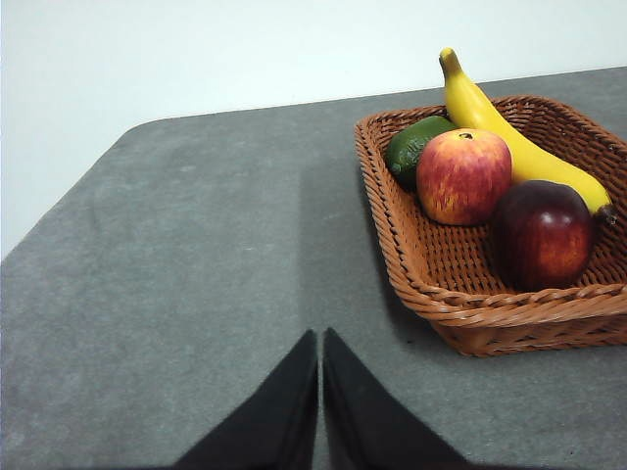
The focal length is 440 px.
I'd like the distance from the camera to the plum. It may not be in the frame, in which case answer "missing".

10.0 inches

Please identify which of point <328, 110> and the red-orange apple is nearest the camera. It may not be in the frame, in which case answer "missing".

The red-orange apple

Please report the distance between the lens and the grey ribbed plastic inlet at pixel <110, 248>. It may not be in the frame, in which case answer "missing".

missing

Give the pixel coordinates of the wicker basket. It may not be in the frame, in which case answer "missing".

<431, 265>

